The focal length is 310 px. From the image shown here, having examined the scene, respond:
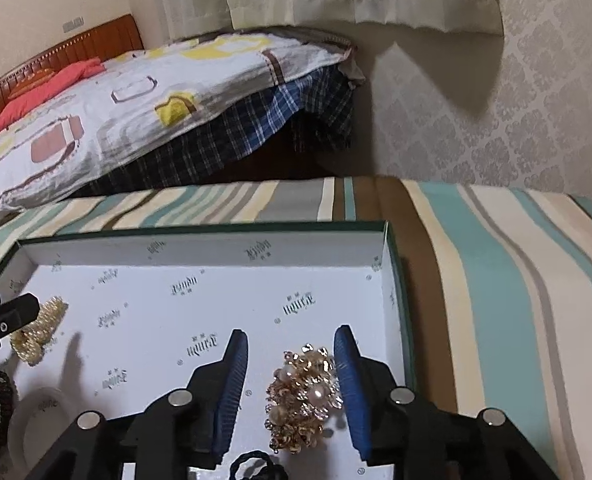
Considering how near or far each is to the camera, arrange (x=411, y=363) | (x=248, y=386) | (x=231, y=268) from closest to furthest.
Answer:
1. (x=411, y=363)
2. (x=248, y=386)
3. (x=231, y=268)

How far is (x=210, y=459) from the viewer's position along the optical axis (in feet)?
0.196

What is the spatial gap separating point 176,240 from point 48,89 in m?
2.074

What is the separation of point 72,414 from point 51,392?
0.027 metres

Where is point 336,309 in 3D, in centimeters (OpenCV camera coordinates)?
(2.3, 3.8, 16.9)

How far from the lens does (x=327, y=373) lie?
0.431 ft

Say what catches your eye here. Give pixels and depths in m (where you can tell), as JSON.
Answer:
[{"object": "striped cover", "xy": [528, 300], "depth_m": 0.147}, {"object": "round clear disc", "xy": [41, 415]}]

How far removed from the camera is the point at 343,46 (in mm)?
673

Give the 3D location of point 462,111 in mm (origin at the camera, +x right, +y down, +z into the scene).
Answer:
(359, -282, 567)

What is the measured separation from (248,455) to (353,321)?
0.088 metres

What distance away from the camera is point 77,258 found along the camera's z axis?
0.710 feet

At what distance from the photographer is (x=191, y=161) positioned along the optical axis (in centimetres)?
63.5

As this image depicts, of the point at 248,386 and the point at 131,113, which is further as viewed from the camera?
the point at 131,113

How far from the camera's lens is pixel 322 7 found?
0.568 meters

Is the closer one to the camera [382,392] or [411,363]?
[382,392]

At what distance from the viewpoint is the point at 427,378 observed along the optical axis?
130 mm

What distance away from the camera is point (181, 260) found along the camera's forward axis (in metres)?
0.202

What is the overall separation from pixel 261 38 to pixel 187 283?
820 millimetres
